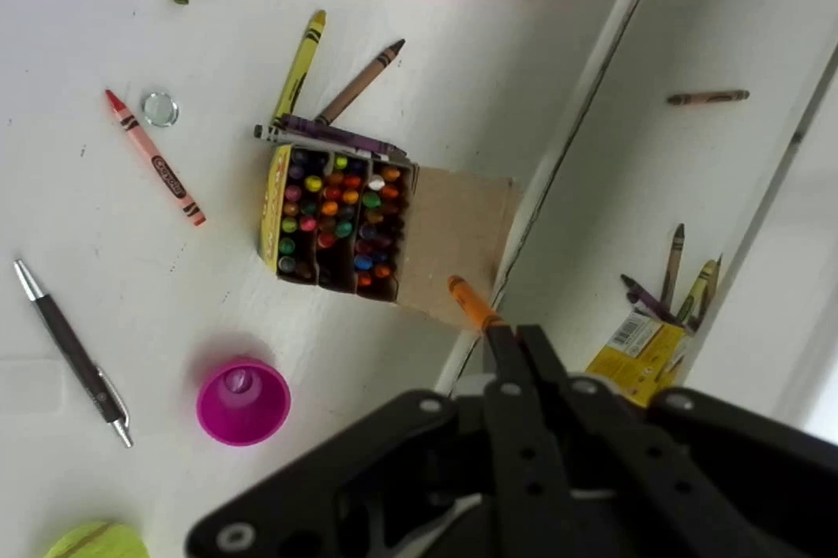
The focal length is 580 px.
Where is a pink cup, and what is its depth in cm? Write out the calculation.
Position in the image: (242, 402)
Endpoints: (216, 440), (270, 366)
Size in pixels = sqrt((270 - 216)^2 + (440 - 366)^2) = 92 px
True size ≈ 6.1 cm
Distance = focal length * true size / size in pixels = 580 * 6.1 / 92 = 38.5 cm
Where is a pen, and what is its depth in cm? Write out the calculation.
Position in the image: (73, 355)
Endpoints: (15, 260), (131, 438)
Size in pixels = sqrt((131 - 15)^2 + (438 - 260)^2) = 212 px
True size ≈ 13.2 cm
Distance = focal length * true size / size in pixels = 580 * 13.2 / 212 = 36.1 cm
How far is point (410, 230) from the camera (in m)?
0.293
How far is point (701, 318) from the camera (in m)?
0.559
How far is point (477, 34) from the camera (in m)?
0.413
